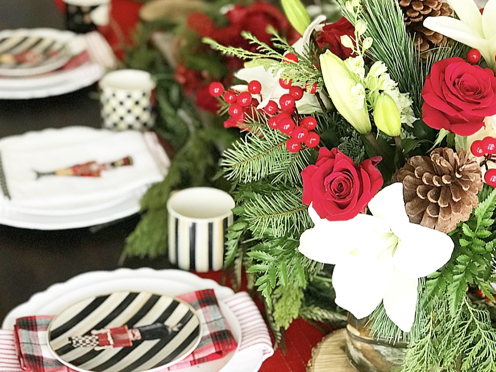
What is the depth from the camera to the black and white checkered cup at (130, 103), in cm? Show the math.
Opposite edges: (126, 69), (126, 130)
Real size parallel to the image plane ≈ 10.4 cm
Size in pixels = 130 - 69 = 61 px
Focal length ≈ 710 px
Depth = focal length · real size / size in pixels = 710 · 10.4 / 61 = 121.0 cm
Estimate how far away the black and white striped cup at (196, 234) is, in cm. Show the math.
Opposite edges: (200, 186), (200, 272)
Real size parallel to the image plane ≈ 11.1 cm
Size in pixels = 272 - 186 = 86 px
Depth = focal length · real size / size in pixels = 710 · 11.1 / 86 = 91.6 cm
